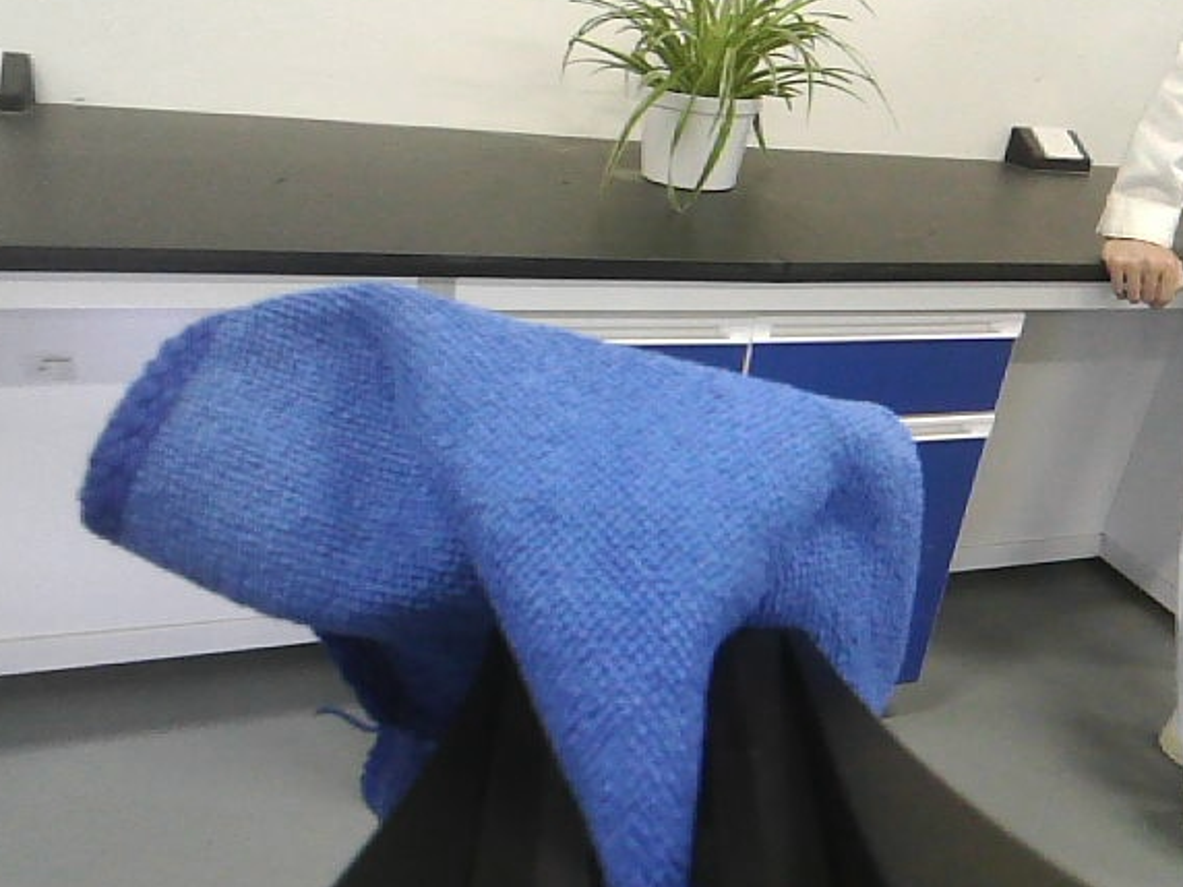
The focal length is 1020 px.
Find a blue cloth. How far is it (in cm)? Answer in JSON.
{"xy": [505, 507], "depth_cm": 10.1}
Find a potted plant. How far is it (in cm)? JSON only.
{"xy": [700, 75], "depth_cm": 141.9}
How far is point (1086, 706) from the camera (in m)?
1.788
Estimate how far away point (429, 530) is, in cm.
11.0
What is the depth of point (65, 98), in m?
1.548
